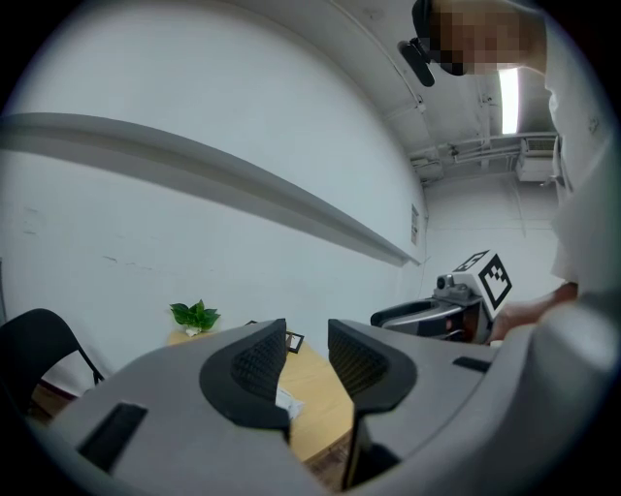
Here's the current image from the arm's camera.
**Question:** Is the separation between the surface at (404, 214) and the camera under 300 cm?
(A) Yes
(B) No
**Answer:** (A)

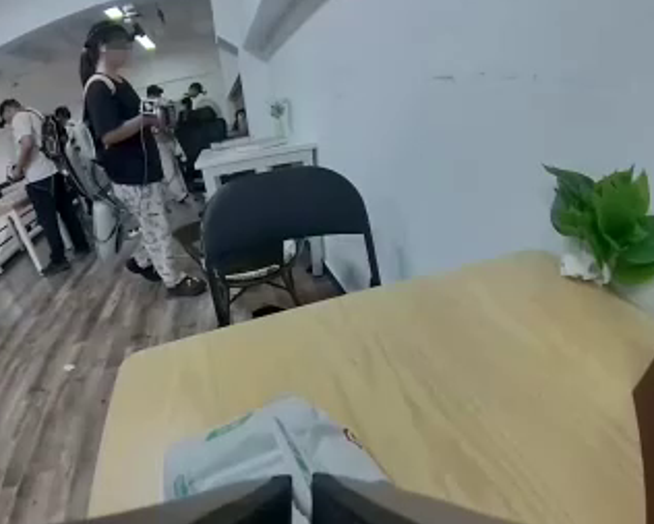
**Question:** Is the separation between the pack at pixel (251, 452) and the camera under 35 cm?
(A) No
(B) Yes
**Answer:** (B)

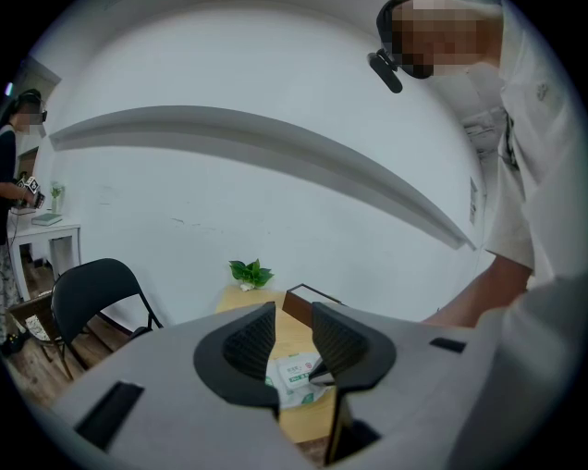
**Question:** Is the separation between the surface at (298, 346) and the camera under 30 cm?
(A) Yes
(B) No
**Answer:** (B)

